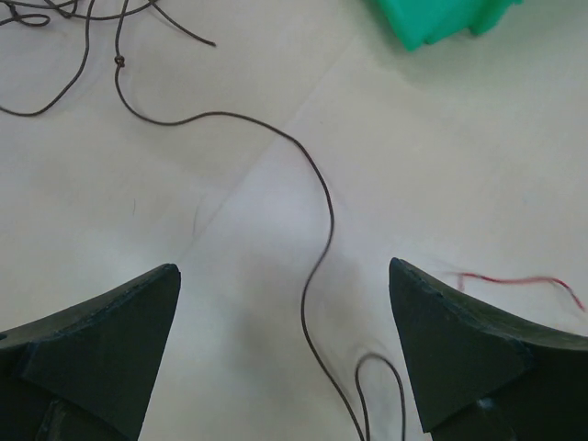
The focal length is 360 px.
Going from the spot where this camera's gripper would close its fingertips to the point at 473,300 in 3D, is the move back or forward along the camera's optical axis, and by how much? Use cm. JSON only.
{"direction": "back", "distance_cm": 5.1}

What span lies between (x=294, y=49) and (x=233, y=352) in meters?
0.19

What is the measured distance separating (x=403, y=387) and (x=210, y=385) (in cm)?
10.8

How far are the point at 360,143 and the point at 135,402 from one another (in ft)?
0.58

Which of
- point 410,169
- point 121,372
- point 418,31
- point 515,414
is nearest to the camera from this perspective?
point 515,414

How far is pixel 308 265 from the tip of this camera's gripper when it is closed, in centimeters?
6.5

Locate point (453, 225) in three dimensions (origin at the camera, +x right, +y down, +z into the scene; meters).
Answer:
(0.092, 0.001, 0.212)

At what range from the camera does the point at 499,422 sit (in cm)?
7.0

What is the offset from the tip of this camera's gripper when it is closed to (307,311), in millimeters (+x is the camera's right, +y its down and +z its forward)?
(12, 32, 60)

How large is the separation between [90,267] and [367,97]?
20.1cm

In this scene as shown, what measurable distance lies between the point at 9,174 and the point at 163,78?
0.387 feet

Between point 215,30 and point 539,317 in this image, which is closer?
point 539,317

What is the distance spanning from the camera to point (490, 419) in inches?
2.86

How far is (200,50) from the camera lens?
0.787 ft

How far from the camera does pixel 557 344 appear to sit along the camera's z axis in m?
0.06

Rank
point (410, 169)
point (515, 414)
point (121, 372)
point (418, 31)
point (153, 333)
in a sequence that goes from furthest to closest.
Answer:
point (410, 169), point (418, 31), point (153, 333), point (121, 372), point (515, 414)

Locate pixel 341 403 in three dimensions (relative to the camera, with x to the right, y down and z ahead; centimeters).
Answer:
(2.5, 10.0, 20.0)

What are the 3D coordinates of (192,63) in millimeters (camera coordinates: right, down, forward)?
(-68, -105, 239)

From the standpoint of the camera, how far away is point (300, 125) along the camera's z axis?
22.7cm

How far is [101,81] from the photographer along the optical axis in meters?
0.24

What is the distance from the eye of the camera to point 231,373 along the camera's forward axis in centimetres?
20.6

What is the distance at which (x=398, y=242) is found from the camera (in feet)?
0.70

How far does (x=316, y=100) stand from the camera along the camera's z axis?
229 mm

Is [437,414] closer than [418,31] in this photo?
Yes

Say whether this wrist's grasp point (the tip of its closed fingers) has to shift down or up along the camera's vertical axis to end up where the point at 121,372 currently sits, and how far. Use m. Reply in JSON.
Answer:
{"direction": "down", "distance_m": 0.022}

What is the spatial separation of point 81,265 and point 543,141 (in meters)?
0.29

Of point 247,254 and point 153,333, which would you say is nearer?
point 153,333
